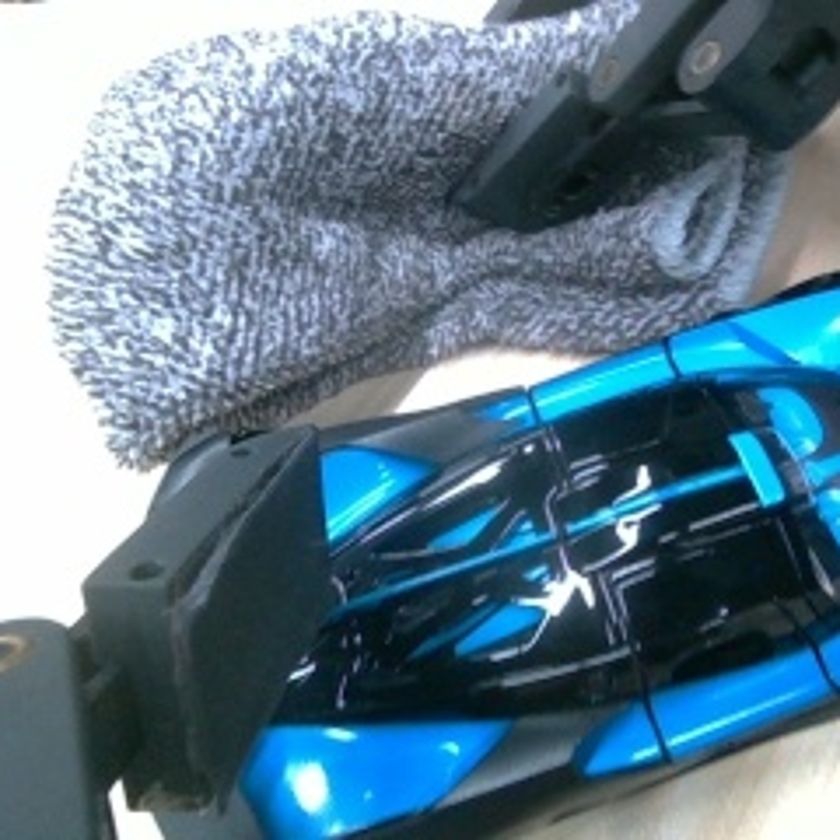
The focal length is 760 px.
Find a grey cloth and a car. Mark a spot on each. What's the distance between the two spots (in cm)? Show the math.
Grey cloth: at (274, 267), depth ≈ 11.1 cm
Car: at (614, 614), depth ≈ 8.6 cm
Gap across the image ≈ 6.4 cm
Depth gap = 11.1 − 8.6 = 2.5 cm
Total distance = √(gap across the image² + depth gap²) = √(6.4² + 2.5²) = 6.9 cm
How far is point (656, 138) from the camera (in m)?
0.131
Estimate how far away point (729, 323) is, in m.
0.113
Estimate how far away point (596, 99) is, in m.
0.126
